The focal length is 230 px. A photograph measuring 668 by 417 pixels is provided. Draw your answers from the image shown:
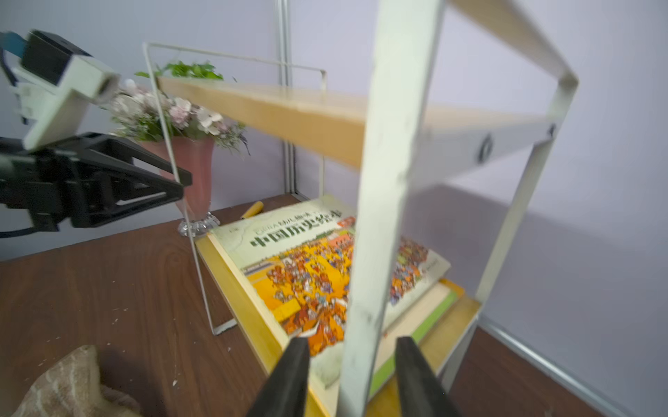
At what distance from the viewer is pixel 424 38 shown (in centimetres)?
4.7

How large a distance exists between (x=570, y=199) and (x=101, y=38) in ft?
2.938

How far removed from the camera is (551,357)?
1.223ft

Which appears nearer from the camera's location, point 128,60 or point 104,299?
point 104,299

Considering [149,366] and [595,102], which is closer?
[595,102]

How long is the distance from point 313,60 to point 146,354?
67.3cm

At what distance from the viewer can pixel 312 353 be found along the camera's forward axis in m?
0.196

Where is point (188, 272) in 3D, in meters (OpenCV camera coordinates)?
(-0.328, 0.134, 0.514)

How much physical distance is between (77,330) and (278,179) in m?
0.602

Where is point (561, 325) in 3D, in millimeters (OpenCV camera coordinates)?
(336, 166, 351)

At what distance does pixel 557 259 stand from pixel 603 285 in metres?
0.052

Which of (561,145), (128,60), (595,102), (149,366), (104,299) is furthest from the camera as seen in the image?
(128,60)

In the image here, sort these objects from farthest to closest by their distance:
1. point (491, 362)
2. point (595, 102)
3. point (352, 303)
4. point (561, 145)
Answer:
1. point (491, 362)
2. point (561, 145)
3. point (595, 102)
4. point (352, 303)

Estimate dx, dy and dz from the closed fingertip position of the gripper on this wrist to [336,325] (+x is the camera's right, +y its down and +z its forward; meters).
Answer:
(-0.002, 0.053, 0.125)

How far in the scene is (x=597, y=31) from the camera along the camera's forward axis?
266 mm

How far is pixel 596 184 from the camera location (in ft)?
0.961

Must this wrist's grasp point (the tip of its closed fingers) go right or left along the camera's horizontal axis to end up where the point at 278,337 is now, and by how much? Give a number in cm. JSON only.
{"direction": "left", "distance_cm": 5.2}

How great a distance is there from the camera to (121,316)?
16.09 inches

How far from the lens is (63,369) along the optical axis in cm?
30.0

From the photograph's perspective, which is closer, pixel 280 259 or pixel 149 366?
pixel 280 259

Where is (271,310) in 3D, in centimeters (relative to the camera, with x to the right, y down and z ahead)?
(-6.3, 9.2, 22.3)

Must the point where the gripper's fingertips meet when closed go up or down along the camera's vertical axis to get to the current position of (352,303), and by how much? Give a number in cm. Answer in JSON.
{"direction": "up", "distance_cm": 2.0}

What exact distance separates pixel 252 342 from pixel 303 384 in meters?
0.145

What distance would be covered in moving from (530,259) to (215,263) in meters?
0.451

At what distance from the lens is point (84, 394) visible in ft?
0.935

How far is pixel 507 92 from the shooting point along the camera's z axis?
337 mm

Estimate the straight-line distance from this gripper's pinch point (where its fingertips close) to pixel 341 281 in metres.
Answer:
0.168
